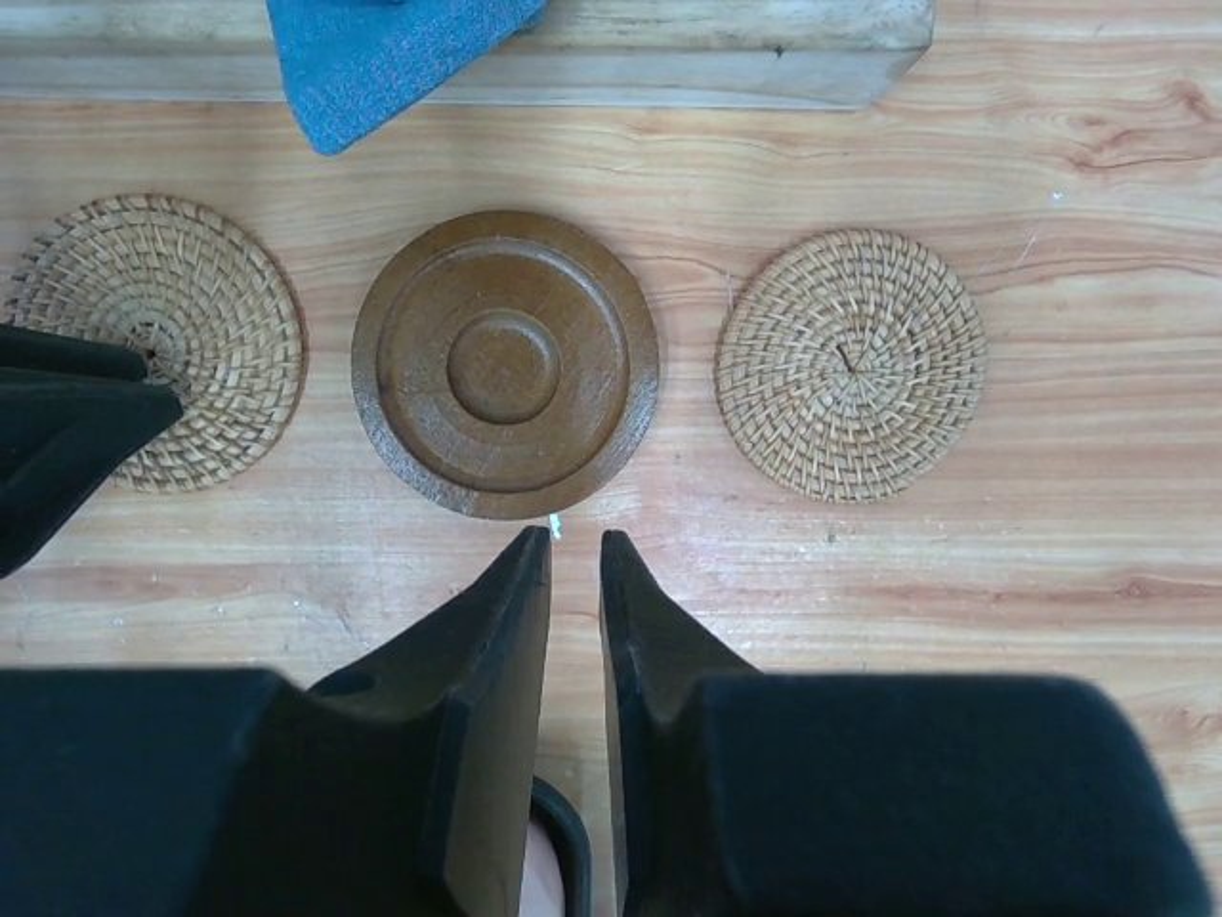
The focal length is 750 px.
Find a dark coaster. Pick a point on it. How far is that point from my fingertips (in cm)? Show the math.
Where the fingertips would meet: pixel (573, 551), depth ≈ 14.9 cm
Dark coaster: pixel (508, 362), depth ≈ 26.8 cm
Ahead = object depth - fingertip depth = 26.8 - 14.9 = 11.9 cm
Right of the fingertips ≈ -2.8 cm
Down from the fingertips ≈ -5.3 cm
Straight-line distance = sqrt(ahead^2 + right^2 + down^2) = sqrt(11.9^2 + (-2.8)^2 + (-5.3)^2) = 13.3 cm
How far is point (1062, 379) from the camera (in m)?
0.278
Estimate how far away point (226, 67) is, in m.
0.230
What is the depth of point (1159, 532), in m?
0.286
